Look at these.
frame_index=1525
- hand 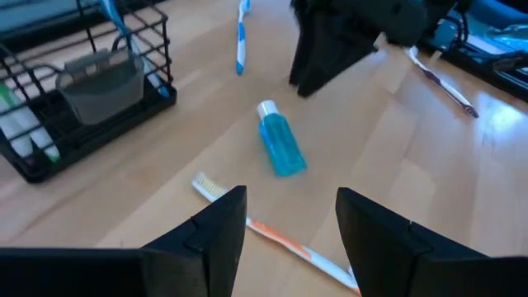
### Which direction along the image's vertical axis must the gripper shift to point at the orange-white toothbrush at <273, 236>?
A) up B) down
B)

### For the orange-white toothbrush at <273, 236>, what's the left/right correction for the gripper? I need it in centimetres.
0.4 centimetres to the left.

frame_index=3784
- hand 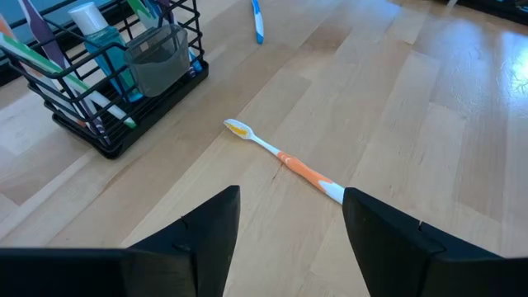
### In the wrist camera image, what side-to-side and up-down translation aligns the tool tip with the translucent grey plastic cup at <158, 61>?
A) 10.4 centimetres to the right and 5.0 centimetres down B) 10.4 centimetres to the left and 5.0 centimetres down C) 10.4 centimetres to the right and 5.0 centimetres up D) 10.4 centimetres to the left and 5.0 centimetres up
D)

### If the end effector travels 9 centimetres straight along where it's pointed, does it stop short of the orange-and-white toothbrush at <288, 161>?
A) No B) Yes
B)

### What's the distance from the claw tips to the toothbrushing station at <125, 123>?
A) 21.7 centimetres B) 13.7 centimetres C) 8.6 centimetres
A)

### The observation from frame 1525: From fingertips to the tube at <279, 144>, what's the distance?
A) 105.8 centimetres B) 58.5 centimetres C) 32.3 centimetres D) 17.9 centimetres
D)

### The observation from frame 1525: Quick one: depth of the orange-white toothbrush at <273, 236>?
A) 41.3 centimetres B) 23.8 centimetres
B)

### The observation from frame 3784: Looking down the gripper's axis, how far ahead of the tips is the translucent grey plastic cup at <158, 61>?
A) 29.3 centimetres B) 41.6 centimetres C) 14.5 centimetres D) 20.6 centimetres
C)

